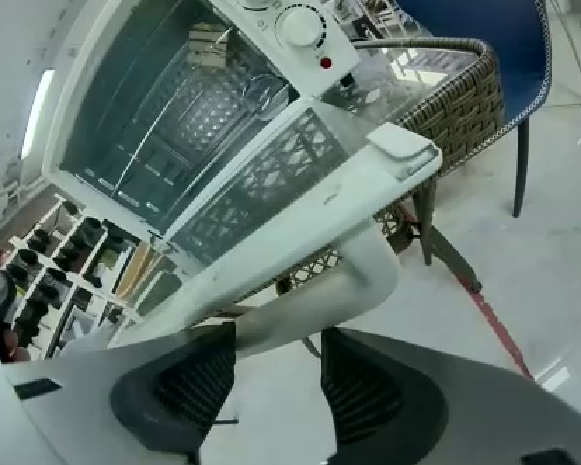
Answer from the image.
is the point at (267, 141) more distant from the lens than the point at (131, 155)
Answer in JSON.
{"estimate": false}

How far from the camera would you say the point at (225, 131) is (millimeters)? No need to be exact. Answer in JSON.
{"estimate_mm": 441}

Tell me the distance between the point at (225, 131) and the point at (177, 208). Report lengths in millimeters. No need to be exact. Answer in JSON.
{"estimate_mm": 216}

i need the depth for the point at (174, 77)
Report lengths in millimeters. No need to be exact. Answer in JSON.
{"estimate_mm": 347}

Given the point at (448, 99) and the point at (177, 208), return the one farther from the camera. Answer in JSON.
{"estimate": "point at (177, 208)"}

